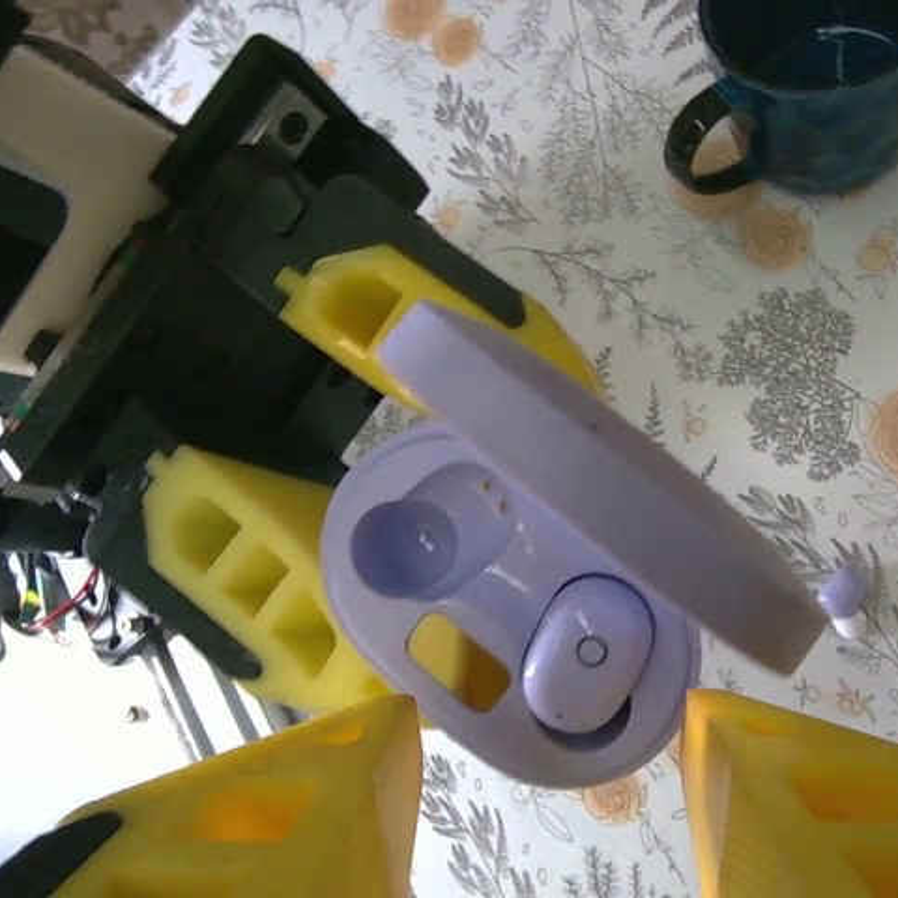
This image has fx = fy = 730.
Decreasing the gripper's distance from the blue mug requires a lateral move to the right.
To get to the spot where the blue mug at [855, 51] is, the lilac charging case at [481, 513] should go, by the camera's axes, 144 millimetres right, 181 millimetres up and 207 millimetres forward.
